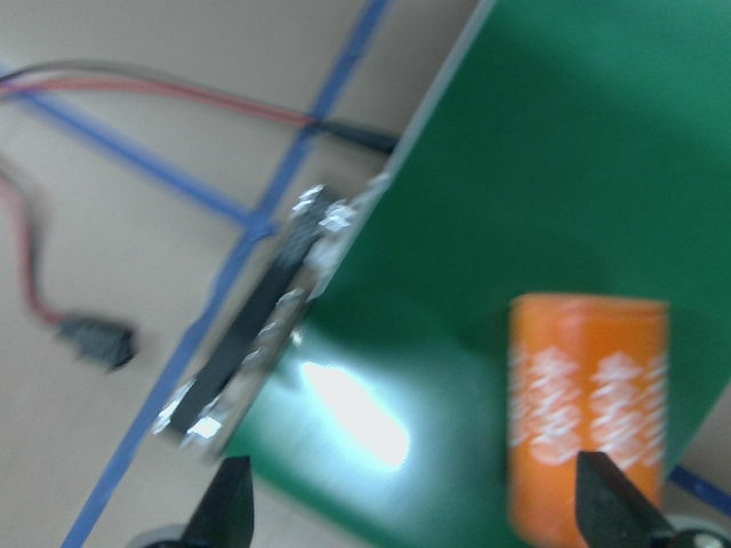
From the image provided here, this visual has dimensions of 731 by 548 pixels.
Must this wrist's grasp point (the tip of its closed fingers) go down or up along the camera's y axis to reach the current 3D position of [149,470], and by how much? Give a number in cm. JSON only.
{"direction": "down", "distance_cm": 4.9}

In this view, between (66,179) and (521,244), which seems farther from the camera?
(66,179)

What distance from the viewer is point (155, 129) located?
275mm

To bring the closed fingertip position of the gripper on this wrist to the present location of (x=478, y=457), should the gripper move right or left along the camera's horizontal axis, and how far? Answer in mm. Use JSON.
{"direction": "right", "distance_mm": 30}

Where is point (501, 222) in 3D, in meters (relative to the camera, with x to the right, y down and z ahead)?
(0.050, -0.019, 0.200)

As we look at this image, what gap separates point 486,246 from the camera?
0.20 metres

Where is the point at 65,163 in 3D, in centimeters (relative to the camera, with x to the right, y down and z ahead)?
(-16.0, -5.7, 27.7)

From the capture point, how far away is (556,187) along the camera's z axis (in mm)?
199

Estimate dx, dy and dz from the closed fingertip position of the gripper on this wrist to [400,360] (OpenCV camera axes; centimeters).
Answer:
(0.0, -2.5, 4.4)

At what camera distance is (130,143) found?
10.85 inches

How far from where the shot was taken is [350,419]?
0.676 feet

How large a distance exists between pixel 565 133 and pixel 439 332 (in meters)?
0.09

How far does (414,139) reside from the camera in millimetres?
200

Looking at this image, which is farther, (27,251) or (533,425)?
(27,251)

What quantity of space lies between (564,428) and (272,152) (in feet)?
0.62

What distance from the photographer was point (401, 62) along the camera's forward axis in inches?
10.68

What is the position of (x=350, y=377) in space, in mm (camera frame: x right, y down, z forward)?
(-8, 40, 205)

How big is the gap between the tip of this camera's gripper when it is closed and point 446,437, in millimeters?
49

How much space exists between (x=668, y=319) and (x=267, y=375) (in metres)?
0.16

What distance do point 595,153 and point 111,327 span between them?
0.25m

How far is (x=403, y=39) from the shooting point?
0.887 feet

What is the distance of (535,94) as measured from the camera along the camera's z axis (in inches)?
7.74

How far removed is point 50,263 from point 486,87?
23.7cm

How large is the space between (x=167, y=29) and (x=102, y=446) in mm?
225

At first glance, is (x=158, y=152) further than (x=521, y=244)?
Yes
